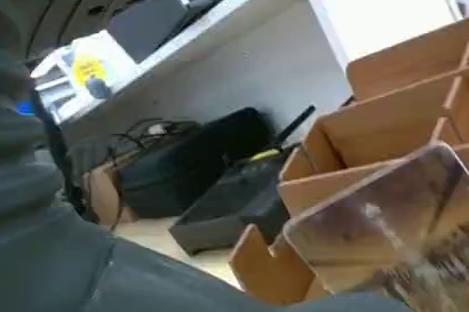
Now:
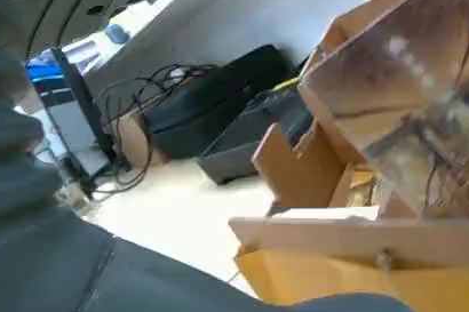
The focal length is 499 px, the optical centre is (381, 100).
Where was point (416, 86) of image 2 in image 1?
[388, 245]
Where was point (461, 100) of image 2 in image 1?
[428, 261]
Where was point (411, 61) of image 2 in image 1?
[383, 225]
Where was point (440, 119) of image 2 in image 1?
[408, 275]
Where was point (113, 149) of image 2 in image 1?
[83, 203]
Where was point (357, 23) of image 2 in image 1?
[338, 125]
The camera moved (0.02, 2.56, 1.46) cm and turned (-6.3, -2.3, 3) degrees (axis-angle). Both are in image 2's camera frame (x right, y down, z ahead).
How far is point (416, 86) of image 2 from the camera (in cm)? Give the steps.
Match in image 1: (388, 245)
Lens distortion: small
Corrected for the turn = (388, 245) rotated by (6.3, 2.3, -3) degrees = (414, 186)
Disparity in y = 186 - 86 = 100 px
Pixels from centre = 186 - 100 = 86 px
Depth = (focal length * move down - pixels from centre * move ahead) / disparity = (499 * 2.56 - 86 * 1.46) / 100 = (1277.44 - 125.56) / 100 = 1151.88 / 100 = 11.5 cm
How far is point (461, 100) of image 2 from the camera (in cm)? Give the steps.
Match in image 1: (428, 261)
Lens distortion: small
Corrected for the turn = (428, 261) rotated by (6.3, 2.3, -3) degrees = (453, 200)
Disparity in y = 200 - 100 = 100 px
Pixels from centre = 200 - 100 = 100 px
Depth = (focal length * move down - pixels from centre * move ahead) / disparity = (499 * 2.56 - 100 * 1.46) / 100 = (1277.44 - 146) / 100 = 1131.44 / 100 = 11.3 cm
